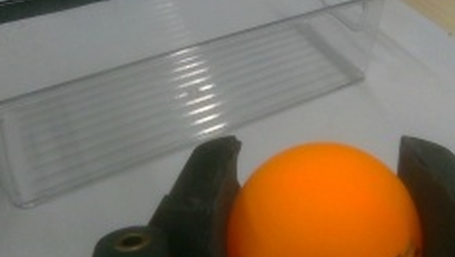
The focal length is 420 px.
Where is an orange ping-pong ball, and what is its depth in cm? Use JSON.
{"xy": [322, 236], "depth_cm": 7.4}
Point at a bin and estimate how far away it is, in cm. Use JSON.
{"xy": [151, 62], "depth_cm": 21.7}
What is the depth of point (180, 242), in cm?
7.1
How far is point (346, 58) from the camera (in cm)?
29.9
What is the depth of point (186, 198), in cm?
7.6
